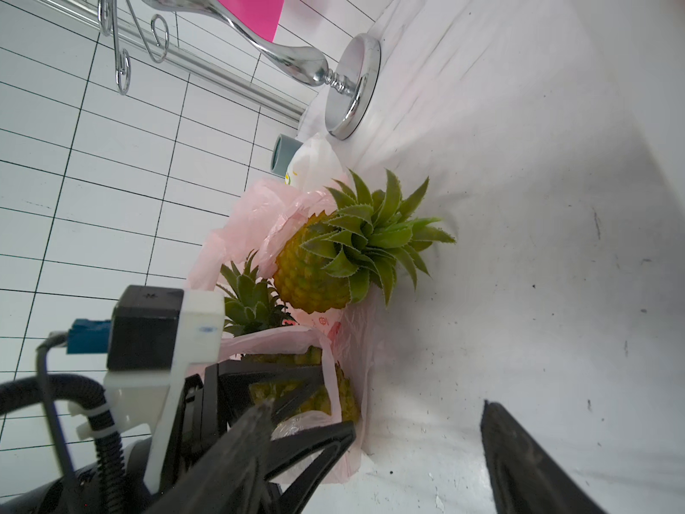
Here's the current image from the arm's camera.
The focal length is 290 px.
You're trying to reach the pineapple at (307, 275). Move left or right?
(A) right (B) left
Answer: (B) left
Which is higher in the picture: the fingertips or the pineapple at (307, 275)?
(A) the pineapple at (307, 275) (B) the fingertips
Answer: (A) the pineapple at (307, 275)
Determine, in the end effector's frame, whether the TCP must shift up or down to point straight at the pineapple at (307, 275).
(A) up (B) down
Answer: (B) down
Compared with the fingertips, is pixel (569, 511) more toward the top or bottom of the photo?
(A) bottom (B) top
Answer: (A) bottom
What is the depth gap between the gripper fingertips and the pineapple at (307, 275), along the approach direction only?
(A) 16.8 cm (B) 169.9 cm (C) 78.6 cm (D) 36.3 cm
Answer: (A) 16.8 cm
